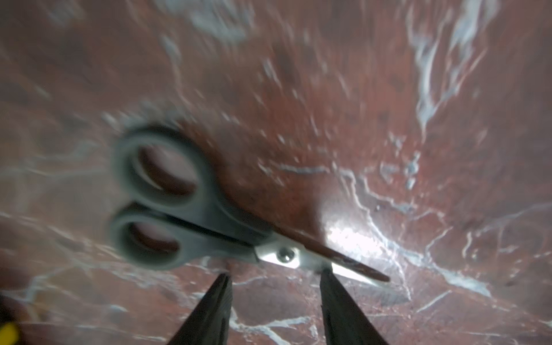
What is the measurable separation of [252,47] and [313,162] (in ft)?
0.14

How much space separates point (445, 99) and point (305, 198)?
6.2 centimetres

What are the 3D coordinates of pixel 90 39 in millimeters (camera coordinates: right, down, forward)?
(-61, -41, 63)

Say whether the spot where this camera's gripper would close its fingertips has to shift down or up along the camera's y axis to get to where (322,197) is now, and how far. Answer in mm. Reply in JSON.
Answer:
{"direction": "up", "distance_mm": 40}

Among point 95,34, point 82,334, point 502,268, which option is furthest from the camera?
point 82,334

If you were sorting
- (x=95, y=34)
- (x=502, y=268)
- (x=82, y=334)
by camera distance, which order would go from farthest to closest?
(x=82, y=334), (x=502, y=268), (x=95, y=34)

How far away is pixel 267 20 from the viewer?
6.1cm

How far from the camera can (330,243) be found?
9.3cm

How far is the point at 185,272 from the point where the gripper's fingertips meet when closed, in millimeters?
48

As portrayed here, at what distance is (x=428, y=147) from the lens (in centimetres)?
7.6

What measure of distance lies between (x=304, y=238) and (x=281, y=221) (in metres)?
0.01

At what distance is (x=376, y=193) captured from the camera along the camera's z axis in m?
0.08

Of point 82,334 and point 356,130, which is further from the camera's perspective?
point 82,334

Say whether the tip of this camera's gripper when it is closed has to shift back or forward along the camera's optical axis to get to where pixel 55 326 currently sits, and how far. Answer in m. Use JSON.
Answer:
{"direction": "forward", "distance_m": 0.021}

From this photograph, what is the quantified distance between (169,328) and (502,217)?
0.605ft

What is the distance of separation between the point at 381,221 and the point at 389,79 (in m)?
0.06

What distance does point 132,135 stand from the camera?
70 millimetres

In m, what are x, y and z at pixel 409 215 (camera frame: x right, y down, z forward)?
(0.060, 0.019, 0.087)

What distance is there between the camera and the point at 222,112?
0.234ft

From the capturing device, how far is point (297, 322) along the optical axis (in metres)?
0.12

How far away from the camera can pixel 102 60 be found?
0.07 metres

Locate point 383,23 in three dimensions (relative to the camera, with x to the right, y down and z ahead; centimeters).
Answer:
(3.4, -4.4, 6.1)

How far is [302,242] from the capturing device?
0.09 meters

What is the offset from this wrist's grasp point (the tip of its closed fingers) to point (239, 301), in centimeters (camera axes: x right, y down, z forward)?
(-2.1, 1.8, 1.3)

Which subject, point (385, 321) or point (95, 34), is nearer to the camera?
point (95, 34)

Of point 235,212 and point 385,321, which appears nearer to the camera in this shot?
point 235,212

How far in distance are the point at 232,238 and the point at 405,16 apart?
97mm
